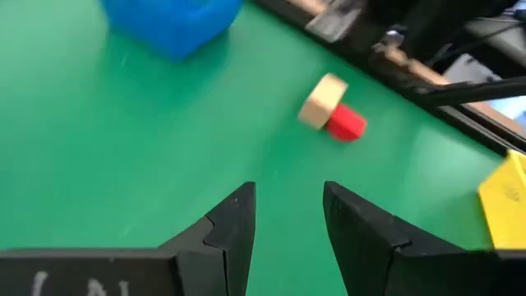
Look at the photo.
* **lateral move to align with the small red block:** 7 cm to the right
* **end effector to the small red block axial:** 17 cm
